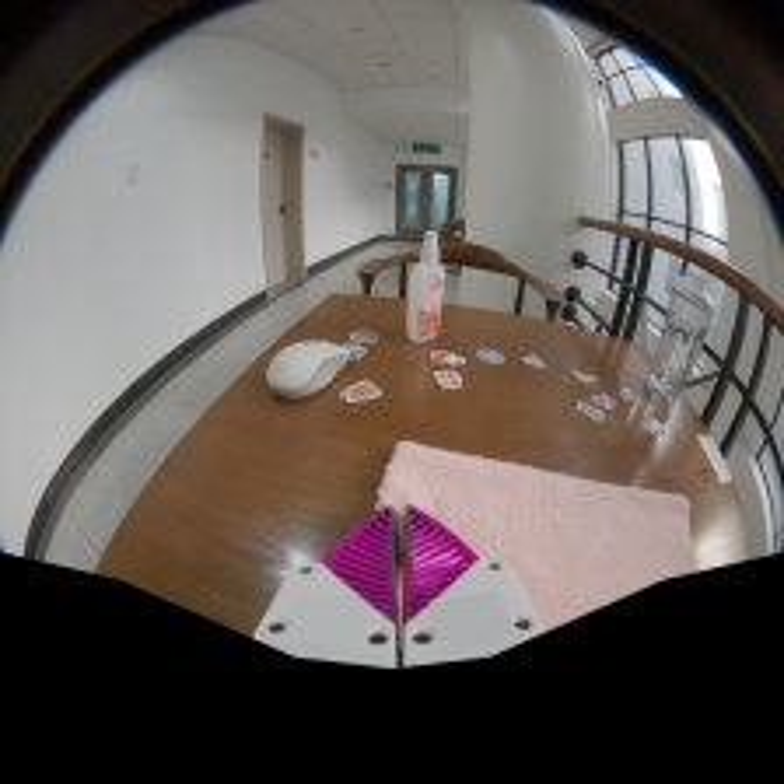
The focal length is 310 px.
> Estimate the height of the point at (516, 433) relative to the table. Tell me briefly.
It's 0.0 centimetres up.
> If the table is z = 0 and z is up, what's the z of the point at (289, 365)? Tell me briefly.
It's 3.3 centimetres up.
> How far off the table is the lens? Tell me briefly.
The camera is at 18.5 centimetres.
